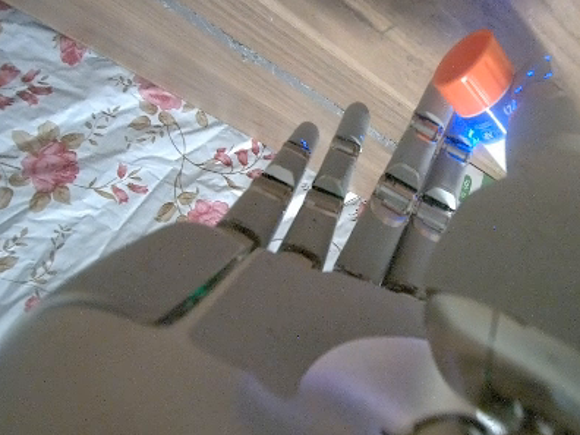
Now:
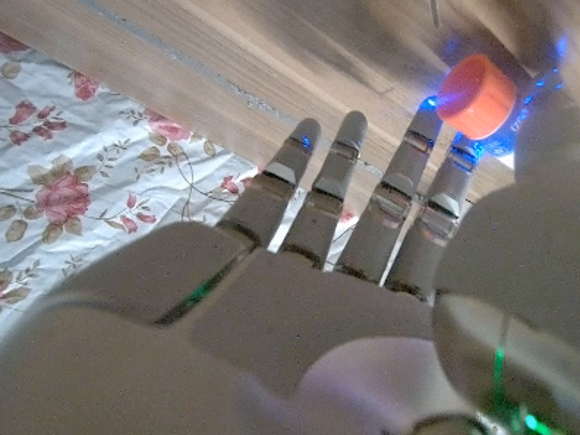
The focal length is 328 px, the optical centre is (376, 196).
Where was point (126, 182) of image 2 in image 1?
[116, 151]
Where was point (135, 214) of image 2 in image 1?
[126, 184]
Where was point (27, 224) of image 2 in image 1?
[12, 192]
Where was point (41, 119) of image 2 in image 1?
[25, 83]
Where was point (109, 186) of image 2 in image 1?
[98, 155]
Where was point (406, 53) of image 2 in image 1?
out of view
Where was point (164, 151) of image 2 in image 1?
[155, 120]
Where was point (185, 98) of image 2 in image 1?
[177, 58]
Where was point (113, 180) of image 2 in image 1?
[102, 149]
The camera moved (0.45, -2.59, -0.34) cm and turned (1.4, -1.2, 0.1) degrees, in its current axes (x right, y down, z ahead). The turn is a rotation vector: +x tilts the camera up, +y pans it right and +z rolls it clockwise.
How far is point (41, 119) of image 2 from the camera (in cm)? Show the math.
Match in image 1: (25, 83)
Lens distortion: small, but non-square pixels can throw off triangulation
Estimated depth ≈ 41.4 cm
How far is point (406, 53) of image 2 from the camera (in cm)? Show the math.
Match in image 1: out of view, so can't triangulate
Estimated depth ≈ 15.4 cm
